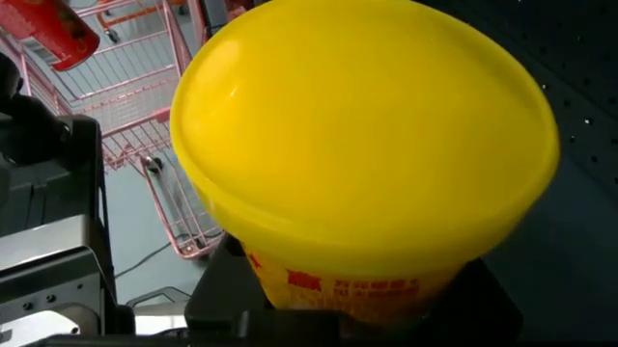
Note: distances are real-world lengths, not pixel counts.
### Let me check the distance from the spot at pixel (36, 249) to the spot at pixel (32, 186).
roughly 10.7 cm

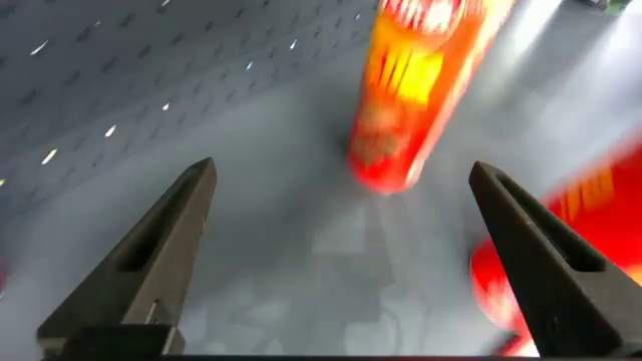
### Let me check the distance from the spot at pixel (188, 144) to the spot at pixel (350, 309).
roughly 19.7 cm

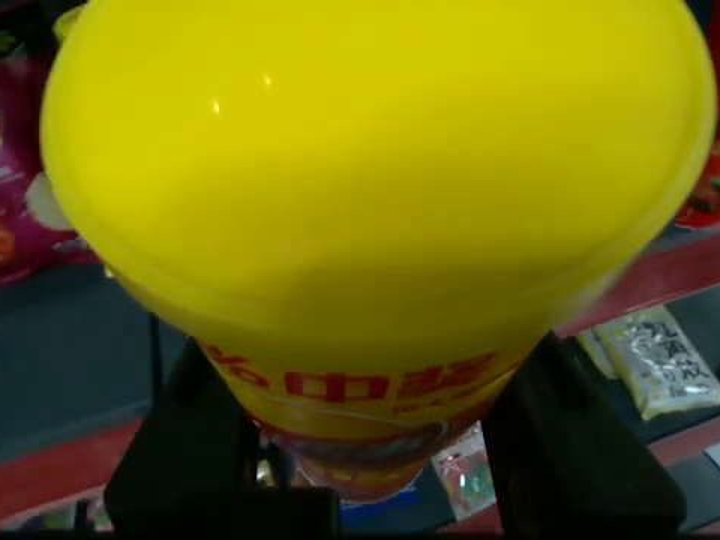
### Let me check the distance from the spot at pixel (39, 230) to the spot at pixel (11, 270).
roughly 4.9 cm

